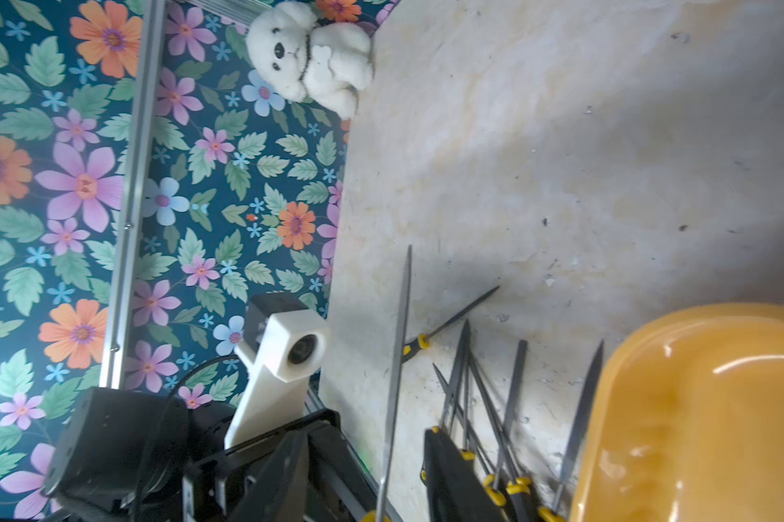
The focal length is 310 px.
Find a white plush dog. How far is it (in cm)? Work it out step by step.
Location: (310, 61)
Endpoints: (248, 32), (370, 81)
Span in the image = sqrt((370 - 248)^2 + (81 - 32)^2) = 131 px
True span ≈ 22.4 cm
Depth = focal length * true span / span in the image = 310 * 22.4 / 131 = 53.0 cm
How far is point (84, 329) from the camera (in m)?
0.568
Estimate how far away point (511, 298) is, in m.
0.277
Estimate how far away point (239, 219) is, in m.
0.665
